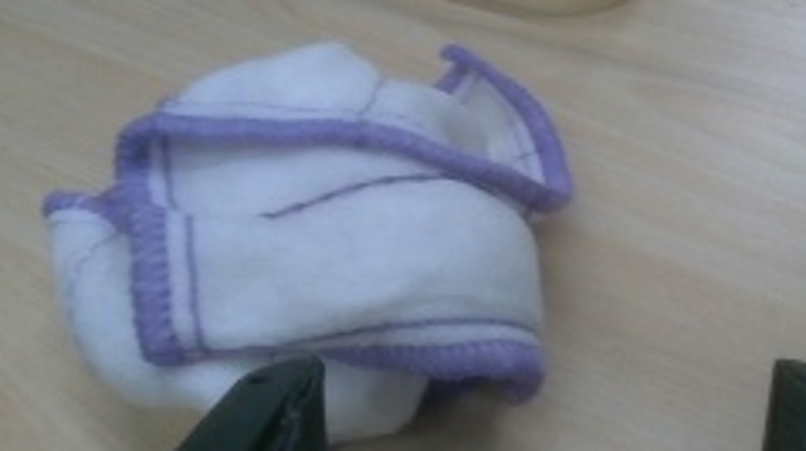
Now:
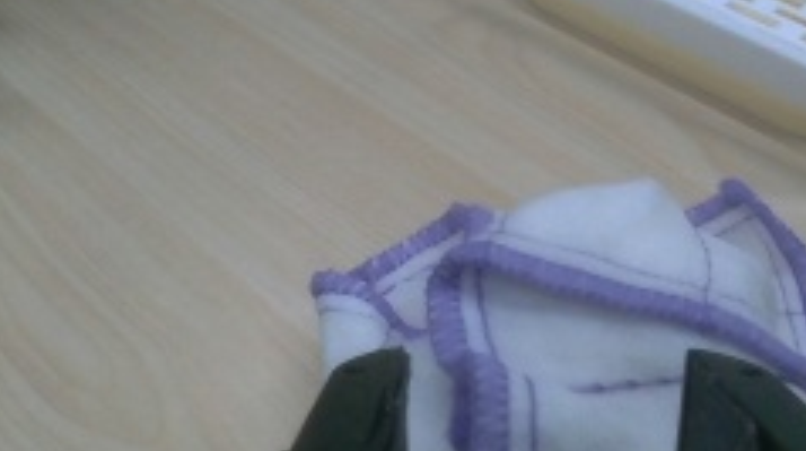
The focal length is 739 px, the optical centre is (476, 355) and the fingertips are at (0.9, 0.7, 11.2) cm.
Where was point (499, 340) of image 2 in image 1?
[180, 197]
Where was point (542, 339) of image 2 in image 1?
[217, 186]
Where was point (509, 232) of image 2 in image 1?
[182, 102]
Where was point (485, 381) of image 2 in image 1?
[140, 221]
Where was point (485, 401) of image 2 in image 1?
[141, 239]
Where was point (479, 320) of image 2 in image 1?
[164, 187]
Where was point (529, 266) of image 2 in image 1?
[193, 125]
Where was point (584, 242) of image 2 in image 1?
[247, 95]
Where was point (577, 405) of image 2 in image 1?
[232, 226]
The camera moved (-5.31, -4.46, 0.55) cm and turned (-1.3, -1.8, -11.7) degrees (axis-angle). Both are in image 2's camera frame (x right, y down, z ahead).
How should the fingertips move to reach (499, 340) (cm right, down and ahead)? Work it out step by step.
Match in image 1: (180, 197)
Lens distortion: small
With the camera's turn undone = (180, 197) rotated by (1.3, 1.8, 11.7) degrees = (244, 127)
Disparity in x = 244 - 499 = -255 px
Pixels from centre = 244 - 476 = -232 px
Depth = (focal length * move right - pixels from centre * move ahead) / disparity = (739 * (-5.31) - (-232) * 0.55) / (-255) = (-3924.09 - (-127.6)) / (-255) = -3796.49 / (-255) = 14.9 cm
Right of the camera = (x - centre x) * depth / focal length = (499 - 476) * 14.9 / 739 = 0.5 cm
Down from the camera = (y - centre y) * depth / focal length = (340 - 355) * 14.9 / 739 = -0.3 cm
Offset = (right, down, depth) - fingertips = (0.5, -0.3, 14.9) - (0.9, 0.7, 11.2) = (-0.4, -1.0, 3.7) cm
Between the fingers? no
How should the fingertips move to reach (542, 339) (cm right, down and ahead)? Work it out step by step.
Match in image 1: (217, 186)
Lens distortion: small
With the camera's turn undone = (217, 186) rotated by (1.3, 1.8, 11.7) degrees = (282, 123)
Disparity in x = 282 - 542 = -260 px
Pixels from centre = 282 - 476 = -194 px
Depth = (focal length * move right - pixels from centre * move ahead) / disparity = (739 * (-5.31) - (-194) * 0.55) / (-260) = (-3924.09 - (-106.7)) / (-260) = -3817.39 / (-260) = 14.7 cm
Right of the camera = (x - centre x) * depth / focal length = (542 - 476) * 14.7 / 739 = 1.3 cm
Down from the camera = (y - centre y) * depth / focal length = (339 - 355) * 14.7 / 739 = -0.3 cm
Offset = (right, down, depth) - fingertips = (1.3, -0.3, 14.7) - (0.9, 0.7, 11.2) = (0.4, -1.0, 3.5) cm
Between the fingers? no
